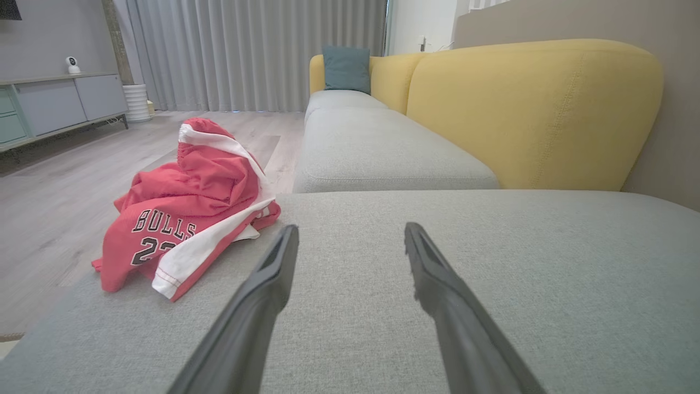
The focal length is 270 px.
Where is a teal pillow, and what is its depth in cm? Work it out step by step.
Position in the image: (346, 61)
Edge pixels: (325, 70), (368, 70)
Size in the image = 368 − 325 = 43 px
Physical size ≈ 42.3 cm
Distance = focal length × physical size ÷ size in the image = 270 × 42.3 ÷ 43 = 265.6 cm
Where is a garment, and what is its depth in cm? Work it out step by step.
Position in the image: (198, 204)
Edge pixels: (107, 290), (248, 153)
Size in the image = √((248 − 107)² + (290 − 153)²) = 197 px
Physical size ≈ 20.7 cm
Distance = focal length × physical size ÷ size in the image = 270 × 20.7 ÷ 197 = 28.4 cm
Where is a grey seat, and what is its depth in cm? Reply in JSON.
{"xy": [575, 261], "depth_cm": 31.6}
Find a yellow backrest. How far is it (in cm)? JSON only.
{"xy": [545, 105], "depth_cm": 63.2}
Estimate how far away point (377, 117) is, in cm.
123.8
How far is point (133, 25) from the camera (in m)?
2.894
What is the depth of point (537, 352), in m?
0.221
